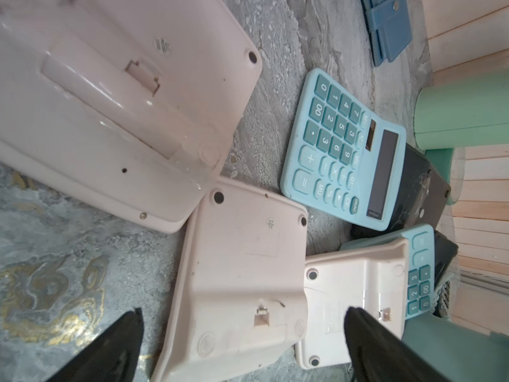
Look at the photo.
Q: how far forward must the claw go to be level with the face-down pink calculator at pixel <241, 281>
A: 1.9 inches from the fingertips.
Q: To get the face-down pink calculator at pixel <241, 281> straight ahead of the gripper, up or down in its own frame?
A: You'd move down.
